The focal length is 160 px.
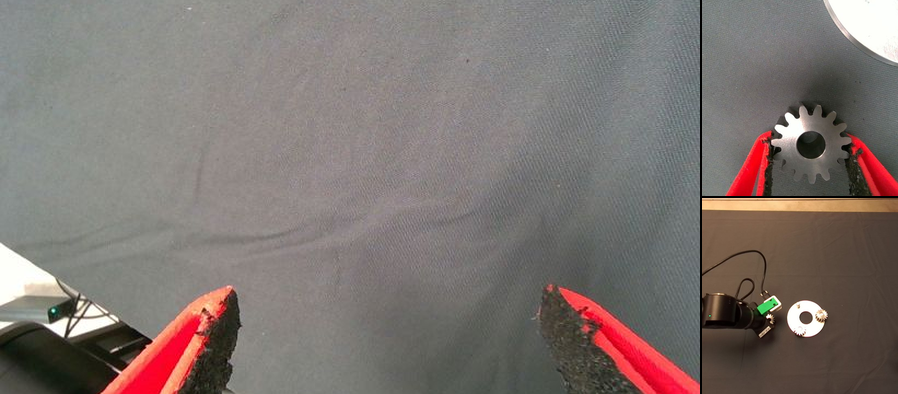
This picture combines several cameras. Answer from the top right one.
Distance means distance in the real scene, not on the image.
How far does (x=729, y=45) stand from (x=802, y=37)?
1.82 inches

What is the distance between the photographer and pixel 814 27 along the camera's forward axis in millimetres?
100

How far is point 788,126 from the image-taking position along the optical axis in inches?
3.23

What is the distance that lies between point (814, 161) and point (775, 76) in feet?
0.183

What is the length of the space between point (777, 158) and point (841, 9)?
9.2 cm

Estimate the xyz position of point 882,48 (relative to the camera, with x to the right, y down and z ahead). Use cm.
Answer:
(4.9, -2.9, 9.6)

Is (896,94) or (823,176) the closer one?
(823,176)

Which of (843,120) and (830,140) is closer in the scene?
(830,140)

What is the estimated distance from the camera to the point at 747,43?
0.326ft

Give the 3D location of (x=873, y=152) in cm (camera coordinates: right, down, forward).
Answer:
(4.8, 3.6, 10.5)

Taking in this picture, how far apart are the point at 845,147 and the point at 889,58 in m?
0.059

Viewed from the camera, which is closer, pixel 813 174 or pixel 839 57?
pixel 813 174

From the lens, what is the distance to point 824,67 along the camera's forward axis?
102 millimetres

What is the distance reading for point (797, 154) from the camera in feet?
0.263

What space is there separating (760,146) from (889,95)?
0.282ft

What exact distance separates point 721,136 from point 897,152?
0.117m

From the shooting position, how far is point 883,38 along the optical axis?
3.78 inches

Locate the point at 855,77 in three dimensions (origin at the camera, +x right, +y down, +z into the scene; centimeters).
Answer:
(3.5, -1.3, 10.3)

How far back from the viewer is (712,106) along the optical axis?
100mm

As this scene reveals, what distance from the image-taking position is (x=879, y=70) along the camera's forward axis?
0.103 metres

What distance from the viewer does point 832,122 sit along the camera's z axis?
0.083 m
